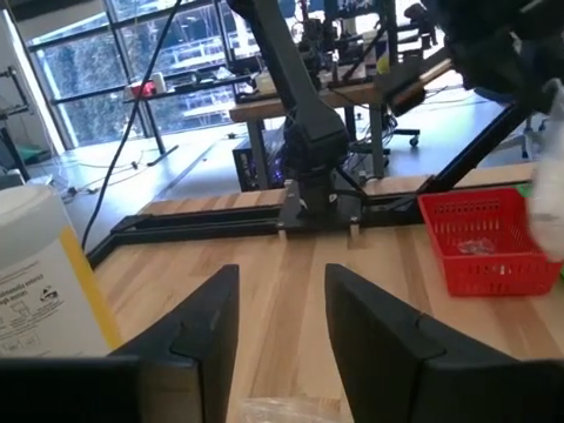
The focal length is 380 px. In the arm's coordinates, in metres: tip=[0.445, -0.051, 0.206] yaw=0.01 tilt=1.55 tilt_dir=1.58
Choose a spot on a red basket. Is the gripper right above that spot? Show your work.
Red basket: at (497, 264)
Going straight down, the gripper lands: below the image
Gap right in the image ~ 0.196 m
Gap up in the image ~ 0.224 m
Image right, in the arm's axes = (cos(yaw), sin(yaw)) = (cos(0.01), sin(0.01)) = (1.000, 0.010)
Image up, in the arm's axes = (-sin(yaw), cos(yaw)) = (-0.010, 1.000)
Move = gap right * image right + gap up * image up = 0.196 * (1.000, 0.010) + 0.224 * (-0.010, 1.000) = (0.194, 0.226) m
New position = tip + move = (0.445, -0.051) + (0.194, 0.226) = (0.639, 0.175) m
Length of the move = sqrt(0.194**2 + 0.226**2) = 0.298 m
Lined up (within 0.02 m)? 0.298 >= 0.02, so no
